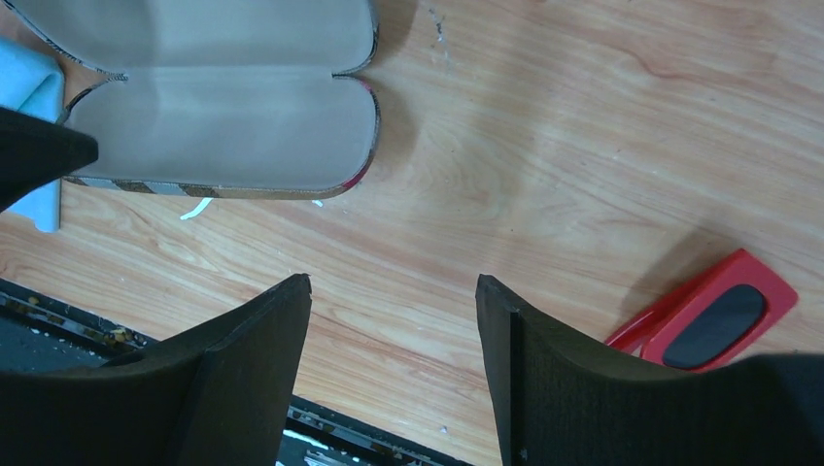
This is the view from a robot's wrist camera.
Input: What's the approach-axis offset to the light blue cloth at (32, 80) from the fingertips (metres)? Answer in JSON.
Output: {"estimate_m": 0.119}
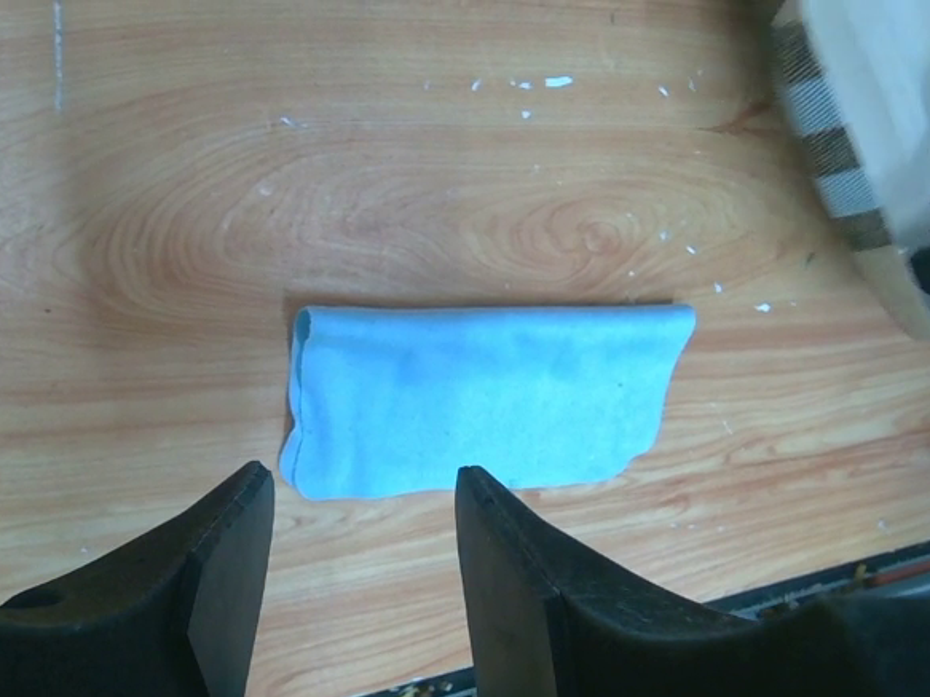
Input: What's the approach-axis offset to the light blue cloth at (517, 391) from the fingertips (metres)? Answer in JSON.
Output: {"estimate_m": 0.065}
